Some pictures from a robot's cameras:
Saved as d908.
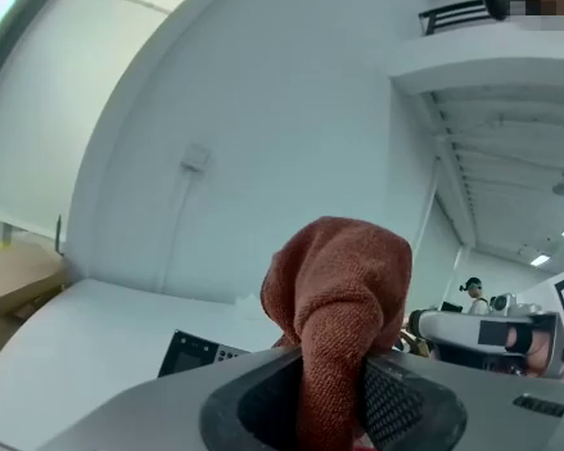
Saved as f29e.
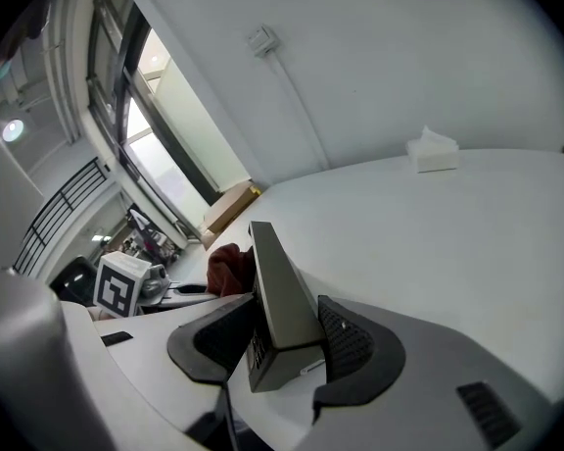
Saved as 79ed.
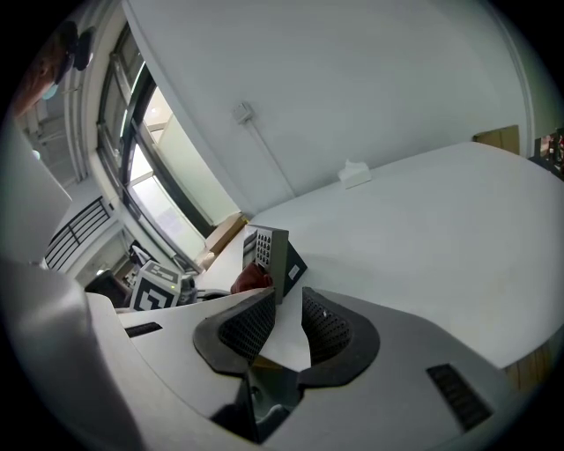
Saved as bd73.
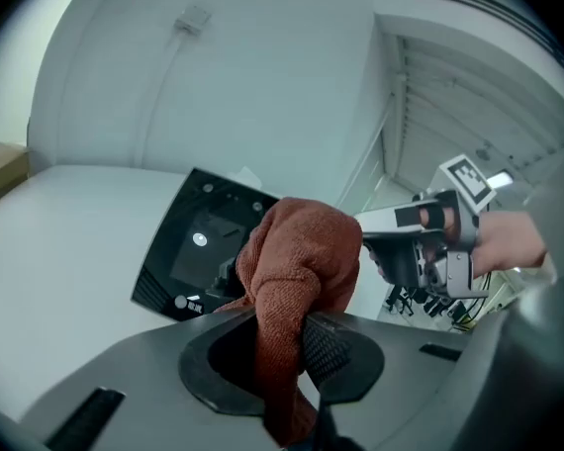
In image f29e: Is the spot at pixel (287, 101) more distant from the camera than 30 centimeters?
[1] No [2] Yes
2

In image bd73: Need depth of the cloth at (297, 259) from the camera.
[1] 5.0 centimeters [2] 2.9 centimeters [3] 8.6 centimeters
3

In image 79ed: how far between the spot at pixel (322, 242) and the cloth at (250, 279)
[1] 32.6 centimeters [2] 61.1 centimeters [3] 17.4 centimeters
3

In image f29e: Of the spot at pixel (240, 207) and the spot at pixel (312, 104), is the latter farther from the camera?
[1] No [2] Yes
1

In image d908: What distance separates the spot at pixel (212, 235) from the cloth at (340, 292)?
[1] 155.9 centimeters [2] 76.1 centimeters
2

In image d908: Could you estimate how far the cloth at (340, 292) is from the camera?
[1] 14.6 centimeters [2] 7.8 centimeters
2

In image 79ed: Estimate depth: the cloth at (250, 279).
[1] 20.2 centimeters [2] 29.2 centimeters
1

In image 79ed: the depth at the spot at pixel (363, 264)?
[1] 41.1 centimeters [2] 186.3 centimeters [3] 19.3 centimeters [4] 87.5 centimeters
3

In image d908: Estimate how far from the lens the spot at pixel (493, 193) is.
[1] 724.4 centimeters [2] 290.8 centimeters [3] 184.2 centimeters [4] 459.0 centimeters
3

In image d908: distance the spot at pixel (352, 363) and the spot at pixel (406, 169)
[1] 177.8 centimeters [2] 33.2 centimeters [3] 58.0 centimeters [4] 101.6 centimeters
1

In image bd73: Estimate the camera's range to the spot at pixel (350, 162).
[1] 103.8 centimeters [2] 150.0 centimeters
2

